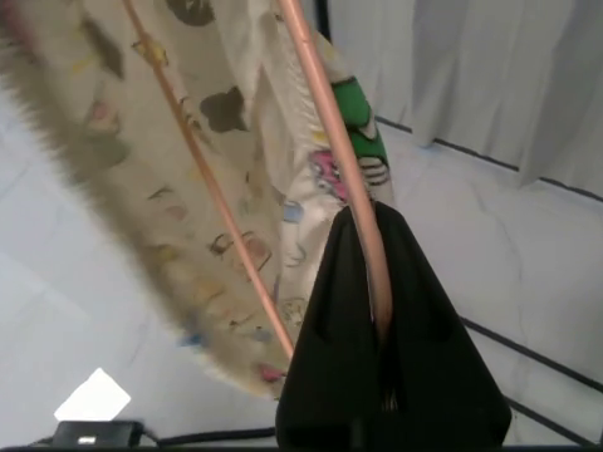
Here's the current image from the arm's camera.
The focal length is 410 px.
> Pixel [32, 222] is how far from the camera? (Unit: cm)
~160 centimetres.
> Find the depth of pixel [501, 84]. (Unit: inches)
~49 inches.
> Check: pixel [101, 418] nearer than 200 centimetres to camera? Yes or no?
Yes.
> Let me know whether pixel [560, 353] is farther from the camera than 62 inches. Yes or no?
No.
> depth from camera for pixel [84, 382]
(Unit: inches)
~46 inches.
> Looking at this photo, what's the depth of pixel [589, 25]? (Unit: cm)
~96 centimetres.
